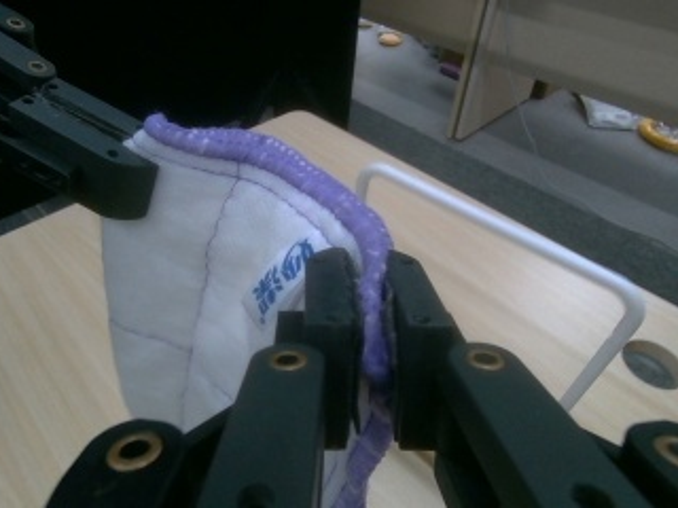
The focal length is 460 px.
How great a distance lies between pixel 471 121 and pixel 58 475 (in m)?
1.814

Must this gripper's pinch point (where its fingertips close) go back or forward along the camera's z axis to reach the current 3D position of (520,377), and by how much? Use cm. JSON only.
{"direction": "back", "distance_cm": 4.6}

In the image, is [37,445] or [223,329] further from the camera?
[37,445]

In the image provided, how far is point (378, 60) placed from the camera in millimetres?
2366

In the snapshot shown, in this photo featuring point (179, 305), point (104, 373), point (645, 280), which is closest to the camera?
point (179, 305)

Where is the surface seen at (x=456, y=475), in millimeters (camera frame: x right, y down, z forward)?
(17, 33, 68)

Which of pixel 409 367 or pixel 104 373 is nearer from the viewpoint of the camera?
pixel 409 367

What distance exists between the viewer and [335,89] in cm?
149.2

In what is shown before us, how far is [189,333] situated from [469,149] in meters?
1.802

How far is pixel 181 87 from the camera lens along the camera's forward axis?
1.295 metres

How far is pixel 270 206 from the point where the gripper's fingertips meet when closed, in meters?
0.030

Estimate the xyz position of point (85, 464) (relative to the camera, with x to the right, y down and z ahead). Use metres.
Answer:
(-0.030, 0.025, 0.052)

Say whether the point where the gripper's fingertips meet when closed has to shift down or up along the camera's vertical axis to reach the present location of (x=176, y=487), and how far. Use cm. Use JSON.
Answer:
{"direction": "down", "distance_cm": 1.9}

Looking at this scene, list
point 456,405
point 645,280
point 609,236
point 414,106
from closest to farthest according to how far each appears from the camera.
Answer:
1. point 456,405
2. point 645,280
3. point 609,236
4. point 414,106

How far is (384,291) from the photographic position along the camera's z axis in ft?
0.310

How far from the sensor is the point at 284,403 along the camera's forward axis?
60 mm

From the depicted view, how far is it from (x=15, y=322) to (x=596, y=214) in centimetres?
163.2

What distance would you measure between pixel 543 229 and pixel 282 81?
0.990m

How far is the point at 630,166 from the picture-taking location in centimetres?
178.0

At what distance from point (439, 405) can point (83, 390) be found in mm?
370

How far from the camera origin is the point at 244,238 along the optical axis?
0.123m

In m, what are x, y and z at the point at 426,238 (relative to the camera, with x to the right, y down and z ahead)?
(0.095, -0.017, 0.510)

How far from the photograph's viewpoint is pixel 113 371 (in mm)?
373

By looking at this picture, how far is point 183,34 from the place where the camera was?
1227 millimetres

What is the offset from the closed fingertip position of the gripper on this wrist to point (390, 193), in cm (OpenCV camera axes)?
(5.9, -8.2, 44.9)

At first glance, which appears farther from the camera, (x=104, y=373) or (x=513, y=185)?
(x=513, y=185)

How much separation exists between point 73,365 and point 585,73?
1.592m
